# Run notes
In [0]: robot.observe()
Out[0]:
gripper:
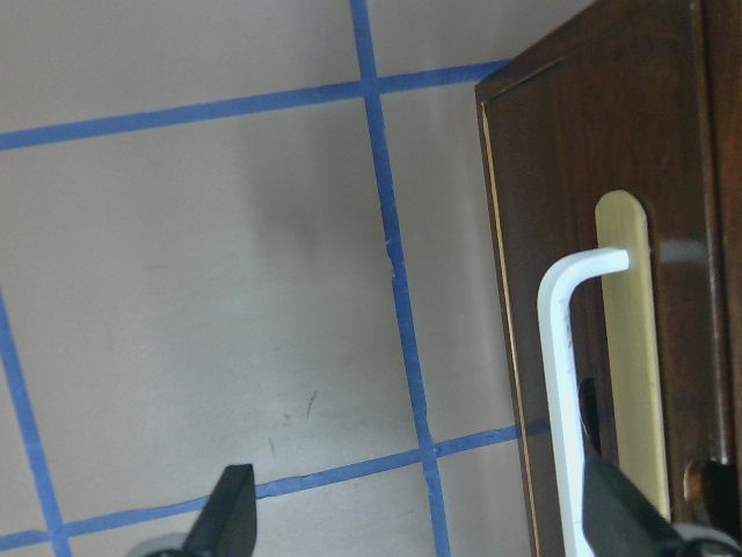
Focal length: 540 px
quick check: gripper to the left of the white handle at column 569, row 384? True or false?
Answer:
True
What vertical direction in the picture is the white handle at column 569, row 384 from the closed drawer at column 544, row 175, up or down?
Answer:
Down
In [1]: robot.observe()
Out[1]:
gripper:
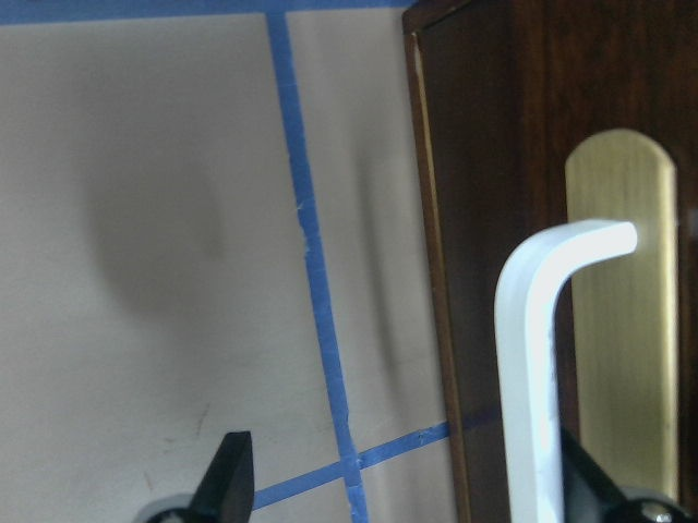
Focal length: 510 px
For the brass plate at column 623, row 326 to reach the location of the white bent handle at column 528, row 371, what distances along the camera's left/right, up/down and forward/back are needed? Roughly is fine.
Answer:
Left: 1 in, down: 0 in, back: 0 in
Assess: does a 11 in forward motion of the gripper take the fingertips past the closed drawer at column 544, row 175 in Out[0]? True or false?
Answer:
True
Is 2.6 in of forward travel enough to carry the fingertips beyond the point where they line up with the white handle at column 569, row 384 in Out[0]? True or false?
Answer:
True
